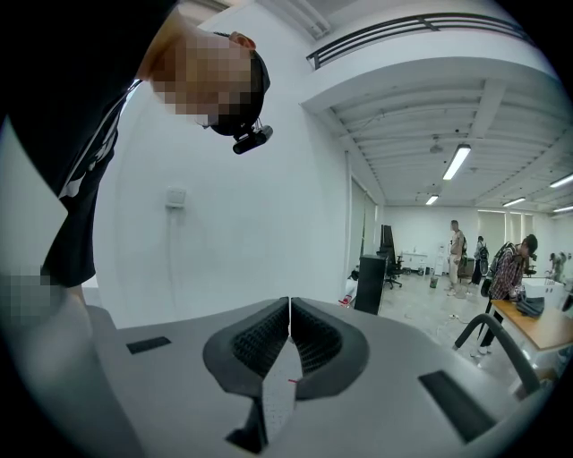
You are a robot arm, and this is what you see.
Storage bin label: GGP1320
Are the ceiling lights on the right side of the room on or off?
The ceiling lights are on.
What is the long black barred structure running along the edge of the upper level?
It is a railing.
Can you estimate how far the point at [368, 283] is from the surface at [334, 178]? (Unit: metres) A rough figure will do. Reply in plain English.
Roughly 1.7 m in a straight line.
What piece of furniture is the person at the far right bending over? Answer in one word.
Table
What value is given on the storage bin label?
The storage bin label gives the value GGP1320.
